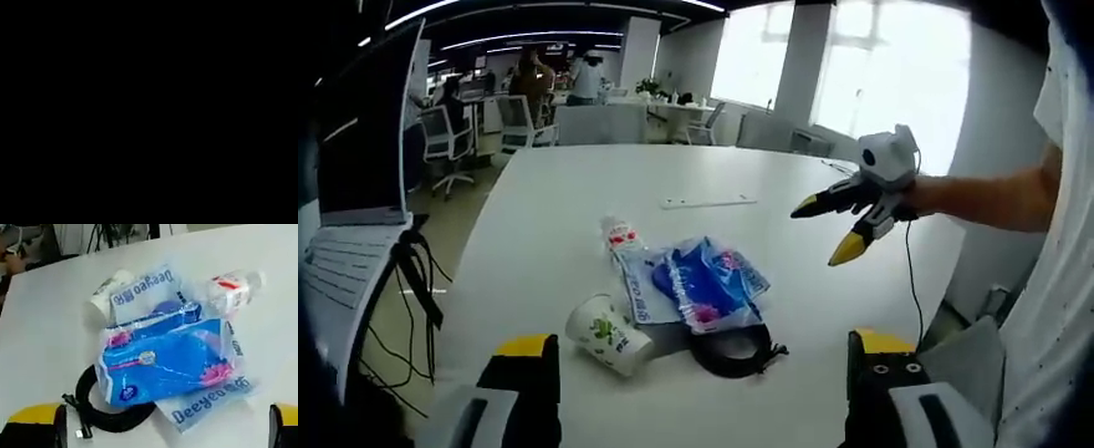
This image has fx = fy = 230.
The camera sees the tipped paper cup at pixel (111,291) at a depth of 34 centimeters.
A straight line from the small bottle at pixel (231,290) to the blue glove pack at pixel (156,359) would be 17 centimeters long.
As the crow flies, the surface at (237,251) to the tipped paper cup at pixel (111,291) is 36 centimeters.
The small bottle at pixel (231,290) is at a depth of 33 centimeters.
